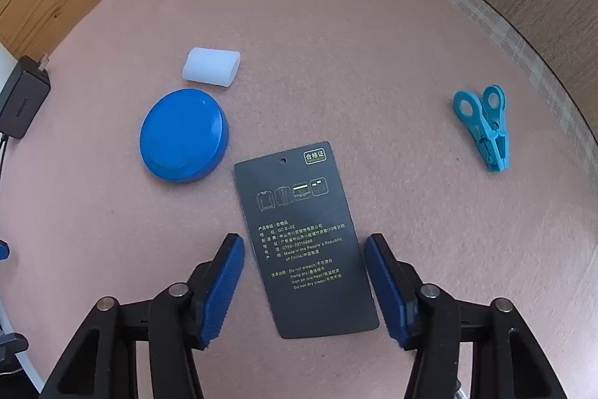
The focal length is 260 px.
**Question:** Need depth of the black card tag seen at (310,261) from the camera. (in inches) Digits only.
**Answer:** 4.7

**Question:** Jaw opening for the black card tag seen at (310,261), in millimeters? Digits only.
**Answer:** 49

